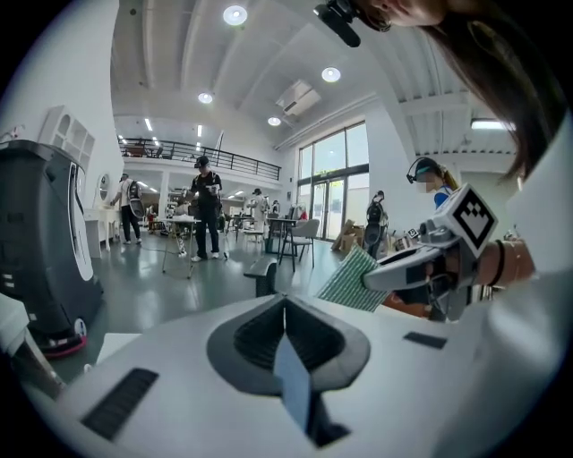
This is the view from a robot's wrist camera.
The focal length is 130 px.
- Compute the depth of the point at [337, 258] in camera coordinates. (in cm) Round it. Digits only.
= 260
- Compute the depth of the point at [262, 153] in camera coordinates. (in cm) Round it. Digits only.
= 557
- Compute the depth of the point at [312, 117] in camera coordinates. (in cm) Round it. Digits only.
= 400
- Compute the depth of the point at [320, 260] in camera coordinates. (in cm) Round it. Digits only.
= 241
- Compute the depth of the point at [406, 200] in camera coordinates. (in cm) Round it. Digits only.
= 251
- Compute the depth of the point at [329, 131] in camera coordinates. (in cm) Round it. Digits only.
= 406
